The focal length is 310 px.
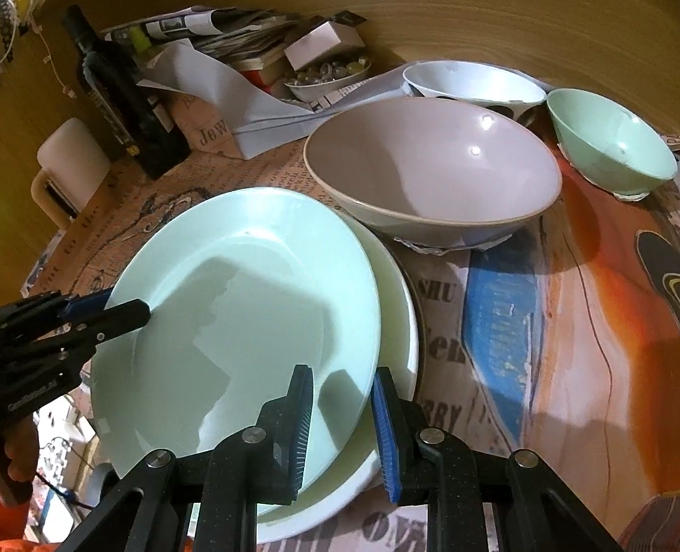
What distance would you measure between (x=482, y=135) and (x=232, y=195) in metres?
0.184

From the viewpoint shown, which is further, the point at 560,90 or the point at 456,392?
the point at 560,90

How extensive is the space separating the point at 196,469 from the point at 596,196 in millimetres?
315

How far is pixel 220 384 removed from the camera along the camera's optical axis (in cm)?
14.7

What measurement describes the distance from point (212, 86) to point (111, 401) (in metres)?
0.337

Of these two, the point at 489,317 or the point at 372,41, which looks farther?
the point at 372,41

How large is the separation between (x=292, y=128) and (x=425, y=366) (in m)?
0.286

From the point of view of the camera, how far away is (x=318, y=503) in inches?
3.73

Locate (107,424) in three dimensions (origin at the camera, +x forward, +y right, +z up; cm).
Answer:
(12.7, -13.3, -8.1)

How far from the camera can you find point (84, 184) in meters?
0.303

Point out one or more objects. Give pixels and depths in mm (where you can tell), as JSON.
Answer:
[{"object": "cream plate", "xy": [400, 330], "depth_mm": 128}, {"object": "white bowl", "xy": [468, 81], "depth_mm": 287}, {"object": "mauve bowl", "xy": [428, 168], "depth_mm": 232}, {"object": "pale green plate", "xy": [245, 309], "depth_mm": 167}, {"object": "small green bowl", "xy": [610, 137]}]

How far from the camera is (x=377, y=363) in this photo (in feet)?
0.369

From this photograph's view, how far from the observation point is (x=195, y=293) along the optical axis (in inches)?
7.13

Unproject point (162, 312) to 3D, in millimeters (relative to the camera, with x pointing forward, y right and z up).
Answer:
(180, -117, -22)

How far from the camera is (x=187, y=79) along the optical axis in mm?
291

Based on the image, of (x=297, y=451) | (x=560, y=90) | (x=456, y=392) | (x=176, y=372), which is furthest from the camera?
(x=560, y=90)

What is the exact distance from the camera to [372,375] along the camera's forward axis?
0.358 ft

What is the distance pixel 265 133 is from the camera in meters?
0.322
